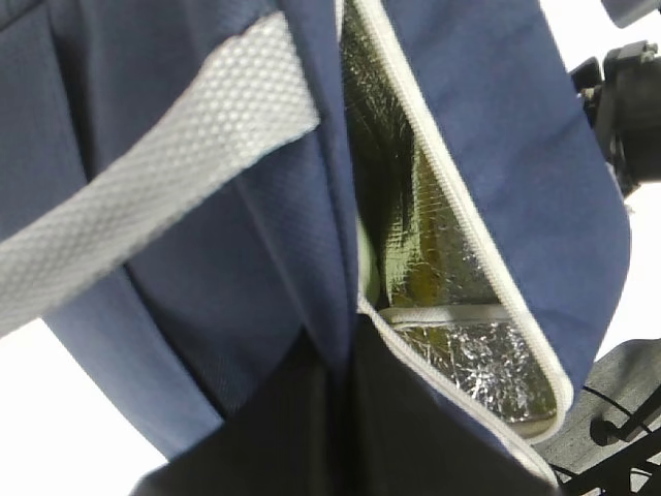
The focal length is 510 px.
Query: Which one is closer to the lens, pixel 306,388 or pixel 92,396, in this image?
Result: The nearer one is pixel 306,388.
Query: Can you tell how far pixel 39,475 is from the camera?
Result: Close to 11.4 inches.
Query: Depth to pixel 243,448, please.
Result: About 2.5 inches from the camera.
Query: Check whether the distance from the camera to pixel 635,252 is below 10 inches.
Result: no
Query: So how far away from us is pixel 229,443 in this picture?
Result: Depth: 2.6 inches.
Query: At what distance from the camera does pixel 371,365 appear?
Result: I'd estimate 3.6 inches.
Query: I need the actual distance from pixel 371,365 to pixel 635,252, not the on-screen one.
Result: I get 16.8 inches.
